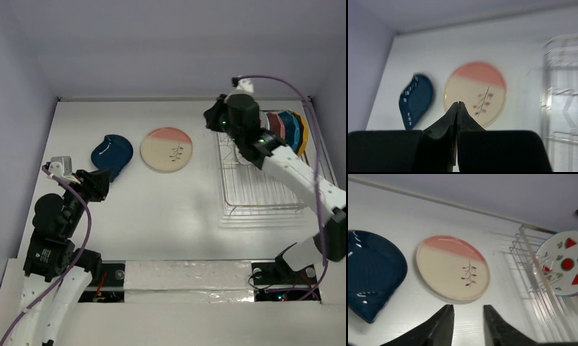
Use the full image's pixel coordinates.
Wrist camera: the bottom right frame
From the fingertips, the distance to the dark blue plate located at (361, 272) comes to 33.7 centimetres.
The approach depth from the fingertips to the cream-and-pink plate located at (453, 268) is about 29.1 centimetres.
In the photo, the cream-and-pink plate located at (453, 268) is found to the left of the gripper.
